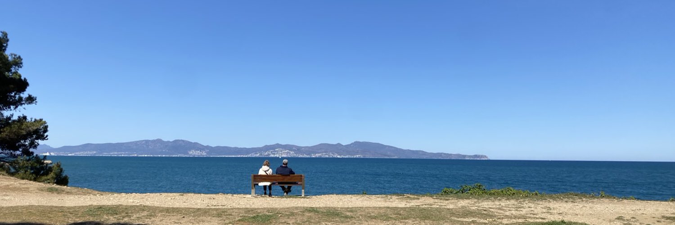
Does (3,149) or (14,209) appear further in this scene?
(3,149)

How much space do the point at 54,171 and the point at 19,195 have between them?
10442 mm

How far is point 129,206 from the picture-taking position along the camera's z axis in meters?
12.7

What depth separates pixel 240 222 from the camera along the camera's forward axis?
1053cm

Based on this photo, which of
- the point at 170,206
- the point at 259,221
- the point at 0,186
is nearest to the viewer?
the point at 259,221

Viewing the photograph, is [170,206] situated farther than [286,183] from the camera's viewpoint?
No

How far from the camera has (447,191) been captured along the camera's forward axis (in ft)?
74.4

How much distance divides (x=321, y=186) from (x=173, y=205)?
36.2 meters

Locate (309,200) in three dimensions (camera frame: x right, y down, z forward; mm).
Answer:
(-993, 3122, 15633)

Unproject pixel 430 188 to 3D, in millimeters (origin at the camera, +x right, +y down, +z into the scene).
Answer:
(10682, 8726, 50656)

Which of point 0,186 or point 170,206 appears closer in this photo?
point 170,206

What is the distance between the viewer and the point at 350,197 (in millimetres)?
17344

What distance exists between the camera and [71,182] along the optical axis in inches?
2330

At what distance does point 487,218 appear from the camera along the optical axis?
1223 cm

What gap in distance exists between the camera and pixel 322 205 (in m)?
14.3

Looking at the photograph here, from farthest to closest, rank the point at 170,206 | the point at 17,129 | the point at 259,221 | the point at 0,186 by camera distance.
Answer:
the point at 17,129
the point at 0,186
the point at 170,206
the point at 259,221

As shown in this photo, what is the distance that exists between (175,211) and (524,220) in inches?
369

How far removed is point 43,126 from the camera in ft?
88.0

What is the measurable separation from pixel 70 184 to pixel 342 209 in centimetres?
5475

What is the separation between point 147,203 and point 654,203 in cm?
1824

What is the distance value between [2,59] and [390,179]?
5475 cm

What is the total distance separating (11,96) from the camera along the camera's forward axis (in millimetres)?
27391

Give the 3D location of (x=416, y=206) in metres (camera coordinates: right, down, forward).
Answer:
(2.61, 3.12, 14.63)
